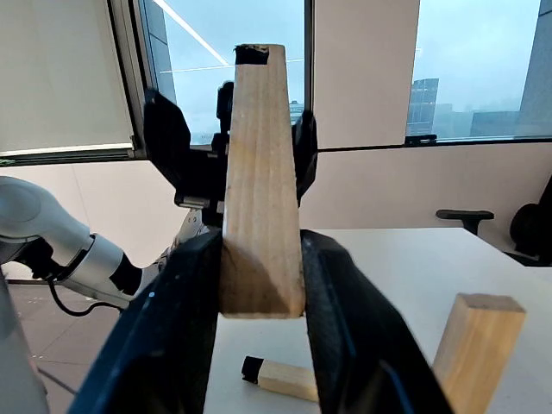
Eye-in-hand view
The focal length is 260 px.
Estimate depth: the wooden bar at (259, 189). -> 0.104 metres
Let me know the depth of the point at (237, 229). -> 0.094 metres
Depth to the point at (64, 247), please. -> 0.275 metres
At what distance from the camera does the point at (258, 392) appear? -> 0.356 metres
